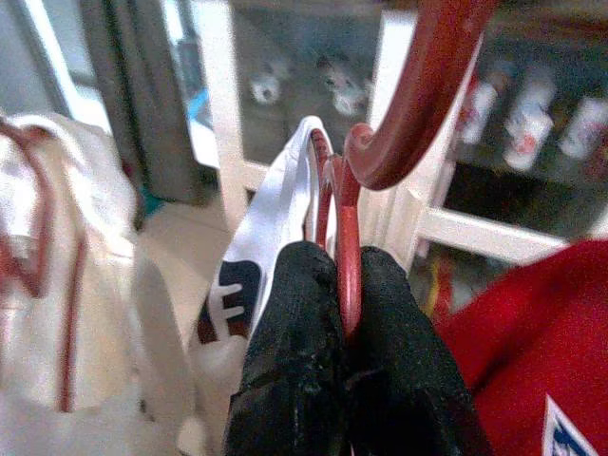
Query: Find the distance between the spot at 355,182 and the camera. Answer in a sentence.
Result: The camera is 3.0 in from the spot at 355,182.
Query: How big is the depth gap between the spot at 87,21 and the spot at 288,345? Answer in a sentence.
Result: The spot at 87,21 is 44.2 in farther back.
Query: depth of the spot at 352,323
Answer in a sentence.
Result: The depth is 2.7 in.
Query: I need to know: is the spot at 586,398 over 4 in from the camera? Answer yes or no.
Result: yes
